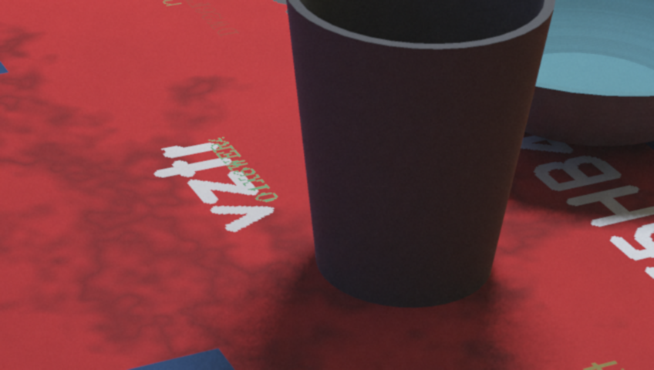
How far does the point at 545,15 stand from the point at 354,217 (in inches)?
3.11

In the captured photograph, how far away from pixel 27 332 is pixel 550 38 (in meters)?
0.254

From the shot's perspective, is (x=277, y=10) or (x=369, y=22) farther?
(x=277, y=10)

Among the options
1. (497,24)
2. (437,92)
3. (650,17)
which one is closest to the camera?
(437,92)

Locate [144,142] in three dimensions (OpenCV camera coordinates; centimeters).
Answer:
(-6.1, -1.4, 67.7)

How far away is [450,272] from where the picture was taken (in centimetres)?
58.8

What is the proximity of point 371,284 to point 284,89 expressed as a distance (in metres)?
0.142

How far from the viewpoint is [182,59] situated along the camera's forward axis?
733 millimetres

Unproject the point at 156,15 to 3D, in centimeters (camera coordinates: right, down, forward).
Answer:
(-6.4, -6.4, 76.6)

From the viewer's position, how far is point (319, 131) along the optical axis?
1.877ft

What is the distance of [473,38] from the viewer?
0.608 m

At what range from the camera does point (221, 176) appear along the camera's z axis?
25.90 inches

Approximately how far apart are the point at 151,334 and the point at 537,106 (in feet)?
0.502

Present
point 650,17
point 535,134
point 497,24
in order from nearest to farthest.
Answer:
1. point 497,24
2. point 535,134
3. point 650,17

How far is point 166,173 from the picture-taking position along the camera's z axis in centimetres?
65.9

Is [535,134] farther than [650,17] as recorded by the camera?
No

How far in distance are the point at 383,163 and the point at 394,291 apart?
0.149 feet

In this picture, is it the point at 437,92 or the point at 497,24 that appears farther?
the point at 497,24

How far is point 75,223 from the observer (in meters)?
0.629

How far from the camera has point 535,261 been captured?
24.33 inches

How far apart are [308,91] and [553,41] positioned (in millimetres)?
195

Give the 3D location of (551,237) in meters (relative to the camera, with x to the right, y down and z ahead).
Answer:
(0.070, 0.016, 0.631)

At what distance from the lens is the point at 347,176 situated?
57.2 centimetres
